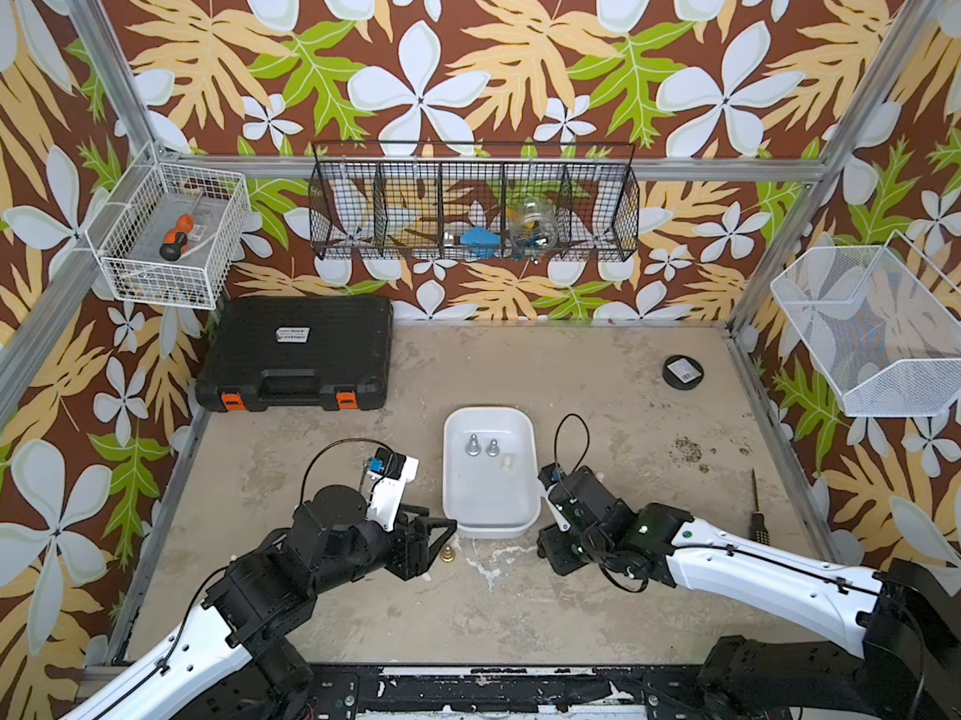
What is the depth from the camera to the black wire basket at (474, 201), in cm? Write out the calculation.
Physical size ≈ 20.8 cm
Edges: (474, 259), (475, 143)
Size in pixels = √((475 - 474)² + (259 - 143)²) = 116 px
Focal length ≈ 530 px
Distance from the camera = focal length · physical size / size in pixels = 530 · 20.8 / 116 = 95.0 cm
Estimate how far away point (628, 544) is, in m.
0.60
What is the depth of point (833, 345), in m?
0.96
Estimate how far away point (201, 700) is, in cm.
59.3
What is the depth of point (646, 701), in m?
0.76
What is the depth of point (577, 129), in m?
0.92
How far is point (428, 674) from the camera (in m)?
0.79
